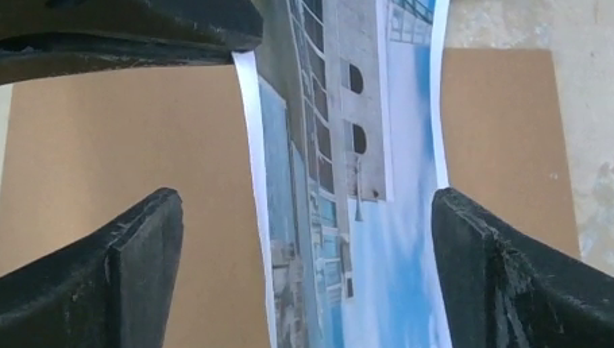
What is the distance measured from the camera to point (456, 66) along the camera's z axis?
1.463ft

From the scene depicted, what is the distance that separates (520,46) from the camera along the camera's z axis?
45.4 cm

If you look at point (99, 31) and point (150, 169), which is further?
point (150, 169)

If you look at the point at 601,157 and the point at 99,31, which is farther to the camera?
the point at 601,157

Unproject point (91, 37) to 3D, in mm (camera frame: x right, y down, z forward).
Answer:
(-43, -27, 116)

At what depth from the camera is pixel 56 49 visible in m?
0.113

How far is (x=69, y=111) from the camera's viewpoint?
0.418 metres

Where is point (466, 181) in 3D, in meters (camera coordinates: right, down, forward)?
(0.116, 0.005, 0.426)

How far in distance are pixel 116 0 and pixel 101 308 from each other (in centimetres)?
5.3

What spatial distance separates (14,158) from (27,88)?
0.172 ft

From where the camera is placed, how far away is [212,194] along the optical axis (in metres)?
0.410

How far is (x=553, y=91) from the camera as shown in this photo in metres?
0.447

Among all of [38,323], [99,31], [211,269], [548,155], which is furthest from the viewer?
[548,155]

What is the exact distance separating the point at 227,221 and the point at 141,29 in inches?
11.55

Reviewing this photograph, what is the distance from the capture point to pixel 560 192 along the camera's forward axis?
42.8 cm

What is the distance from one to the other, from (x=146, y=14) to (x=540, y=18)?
1.377ft

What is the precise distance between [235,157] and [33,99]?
152mm

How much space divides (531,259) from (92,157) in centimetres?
36.7

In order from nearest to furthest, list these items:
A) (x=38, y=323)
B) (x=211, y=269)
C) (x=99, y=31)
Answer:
1. (x=38, y=323)
2. (x=99, y=31)
3. (x=211, y=269)

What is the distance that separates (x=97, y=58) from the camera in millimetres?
125

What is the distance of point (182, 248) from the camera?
40.1 cm

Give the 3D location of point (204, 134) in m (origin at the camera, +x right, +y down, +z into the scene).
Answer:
(-0.073, -0.029, 0.420)

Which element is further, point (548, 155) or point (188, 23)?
point (548, 155)
